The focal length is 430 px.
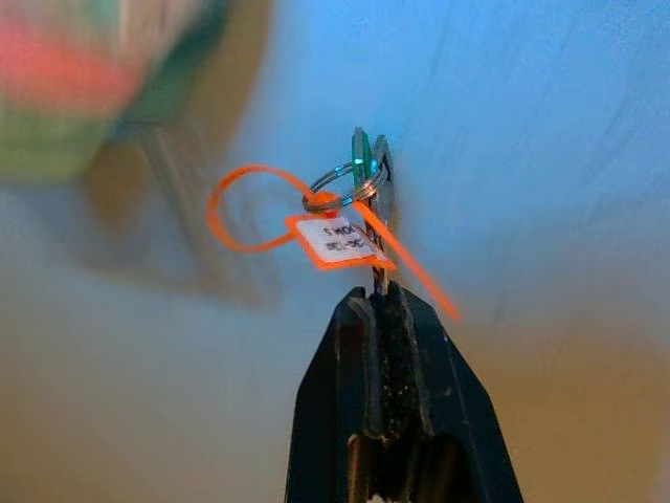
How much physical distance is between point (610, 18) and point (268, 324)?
0.138m

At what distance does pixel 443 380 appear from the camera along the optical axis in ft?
0.238

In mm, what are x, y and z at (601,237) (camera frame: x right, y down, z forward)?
(67, -2, 106)

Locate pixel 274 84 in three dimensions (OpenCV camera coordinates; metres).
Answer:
(-0.018, -0.047, 0.124)

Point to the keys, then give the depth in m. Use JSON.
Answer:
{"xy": [365, 173], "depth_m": 0.112}

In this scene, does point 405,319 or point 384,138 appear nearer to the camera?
point 405,319

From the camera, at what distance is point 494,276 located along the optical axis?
0.120 meters

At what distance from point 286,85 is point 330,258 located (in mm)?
57

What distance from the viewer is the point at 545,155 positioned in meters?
0.105

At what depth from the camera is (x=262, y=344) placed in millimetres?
171

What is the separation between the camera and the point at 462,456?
2.52 inches

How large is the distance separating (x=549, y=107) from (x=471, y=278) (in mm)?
49

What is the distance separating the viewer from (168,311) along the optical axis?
187 millimetres

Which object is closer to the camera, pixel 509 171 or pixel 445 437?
pixel 445 437

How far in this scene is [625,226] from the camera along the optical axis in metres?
0.103

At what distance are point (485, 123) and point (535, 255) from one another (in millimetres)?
38

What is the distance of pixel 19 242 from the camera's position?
8.39 inches

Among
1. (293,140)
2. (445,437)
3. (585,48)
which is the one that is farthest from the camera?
(293,140)
